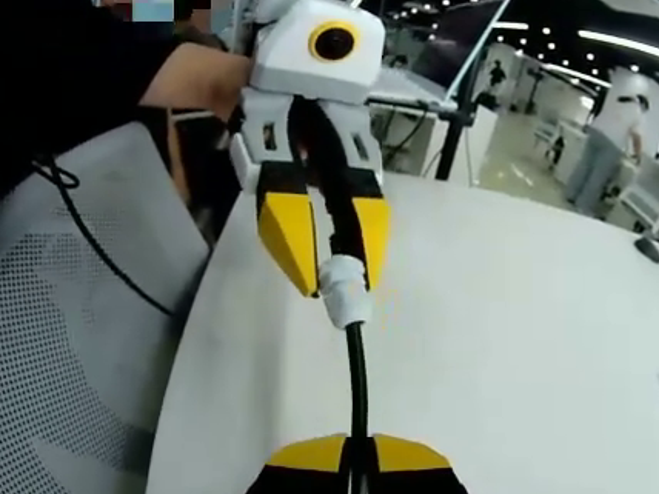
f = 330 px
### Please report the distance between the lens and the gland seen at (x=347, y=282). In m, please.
The depth is 0.136 m.

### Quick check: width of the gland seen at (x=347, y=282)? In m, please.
It measures about 0.019 m.

